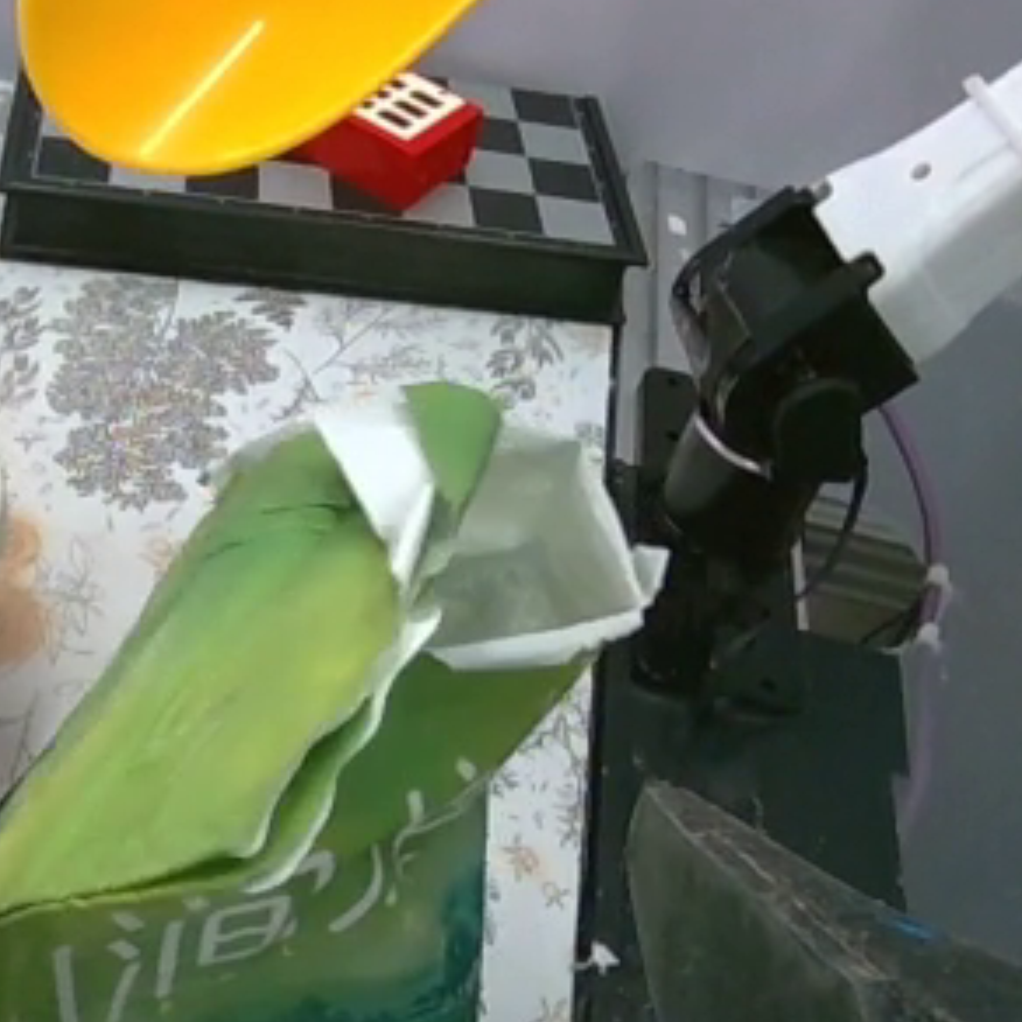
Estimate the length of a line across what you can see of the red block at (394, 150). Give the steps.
True size ≈ 6.9 cm
Opposite edges: (350, 183), (463, 100)
Apparent size = √((463 - 350)² + (183 - 100)²) = 140 px
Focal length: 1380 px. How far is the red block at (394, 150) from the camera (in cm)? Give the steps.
Distance from the camera = focal length · true size / apparent size = 1380 · 6.9 / 140 = 68.0 cm
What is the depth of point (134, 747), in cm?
17.0
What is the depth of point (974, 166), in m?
0.466
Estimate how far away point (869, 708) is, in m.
0.566
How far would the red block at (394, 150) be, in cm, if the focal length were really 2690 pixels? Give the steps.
Distance from the camera = focal length · true size / apparent size = 2690 · 6.9 / 140 = 132.6 cm
